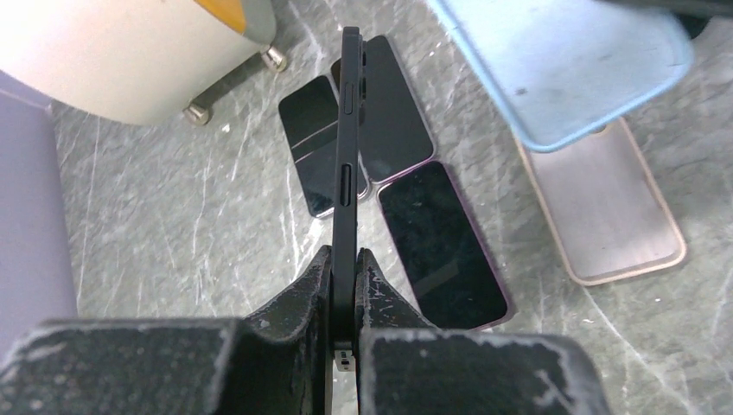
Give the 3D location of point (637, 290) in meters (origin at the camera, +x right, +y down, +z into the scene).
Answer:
(0.197, 0.059, 0.267)

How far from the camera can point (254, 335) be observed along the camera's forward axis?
0.124 feet

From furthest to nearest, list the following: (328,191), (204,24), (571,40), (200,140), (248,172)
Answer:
(200,140)
(248,172)
(328,191)
(204,24)
(571,40)

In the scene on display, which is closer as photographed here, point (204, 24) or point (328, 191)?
point (204, 24)

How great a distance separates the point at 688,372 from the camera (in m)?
0.249

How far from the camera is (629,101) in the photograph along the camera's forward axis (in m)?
0.164

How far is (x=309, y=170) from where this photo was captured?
38.8 centimetres

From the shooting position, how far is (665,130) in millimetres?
276

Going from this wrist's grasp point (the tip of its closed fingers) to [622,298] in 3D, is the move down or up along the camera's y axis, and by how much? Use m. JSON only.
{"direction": "down", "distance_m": 0.047}

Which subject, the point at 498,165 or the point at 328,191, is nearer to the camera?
the point at 498,165

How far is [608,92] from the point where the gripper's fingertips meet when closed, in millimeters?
139

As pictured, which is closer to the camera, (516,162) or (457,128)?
(516,162)

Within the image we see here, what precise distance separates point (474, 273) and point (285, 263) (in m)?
0.193

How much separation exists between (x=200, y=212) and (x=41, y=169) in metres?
0.353

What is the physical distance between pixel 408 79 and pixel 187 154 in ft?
0.981

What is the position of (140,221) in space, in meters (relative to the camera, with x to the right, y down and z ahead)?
(-0.299, 0.016, 0.492)

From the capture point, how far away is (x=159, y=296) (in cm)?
45.7

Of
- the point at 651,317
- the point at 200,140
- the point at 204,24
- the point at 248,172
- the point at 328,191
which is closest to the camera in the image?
the point at 651,317

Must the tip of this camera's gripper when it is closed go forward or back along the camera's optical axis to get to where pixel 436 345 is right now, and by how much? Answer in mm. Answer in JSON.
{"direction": "back", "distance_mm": 116}

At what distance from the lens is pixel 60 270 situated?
54.1 centimetres

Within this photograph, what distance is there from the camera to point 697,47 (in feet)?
0.907

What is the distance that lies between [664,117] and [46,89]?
19.85 inches

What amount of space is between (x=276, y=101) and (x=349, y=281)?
0.371 meters

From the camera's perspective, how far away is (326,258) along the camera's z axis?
12.5 centimetres

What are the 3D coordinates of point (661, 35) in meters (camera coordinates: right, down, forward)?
(0.127, -0.075, 0.158)

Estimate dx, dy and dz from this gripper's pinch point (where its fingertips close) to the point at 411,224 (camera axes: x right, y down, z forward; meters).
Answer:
(0.047, -0.005, 0.185)

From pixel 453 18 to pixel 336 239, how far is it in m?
0.148
